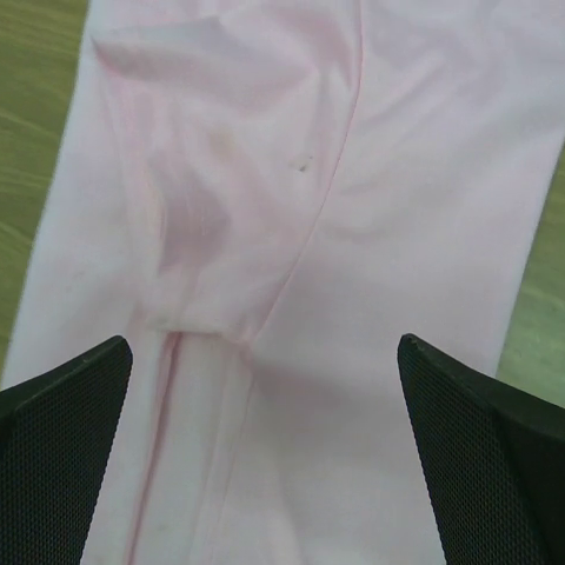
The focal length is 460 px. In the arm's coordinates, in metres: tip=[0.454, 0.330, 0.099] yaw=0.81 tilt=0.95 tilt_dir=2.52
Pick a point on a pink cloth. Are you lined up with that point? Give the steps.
Pink cloth: pixel (298, 183)
Spot straight below the gripper: (297, 336)
Error right in the picture ≈ 0.003 m
Error up in the picture ≈ 0.074 m
Picture right, in the arm's axes = (cos(yaw), sin(yaw)) = (cos(0.81), sin(0.81)) = (0.689, 0.724)
Picture up, in the arm's axes = (-sin(yaw), cos(yaw)) = (-0.724, 0.689)
Move = error right × picture right + error up × picture up = 0.003 × (0.689, 0.724) + 0.074 × (-0.724, 0.689) = (-0.052, 0.053) m
Target = tip + move = (0.454, 0.330) + (-0.052, 0.053) = (0.402, 0.383) m
Distance to move = √((-0.052)² + 0.053²) = 0.074 m
Lined up (within 0.02 m)? 0.074 ≥ 0.02, so no
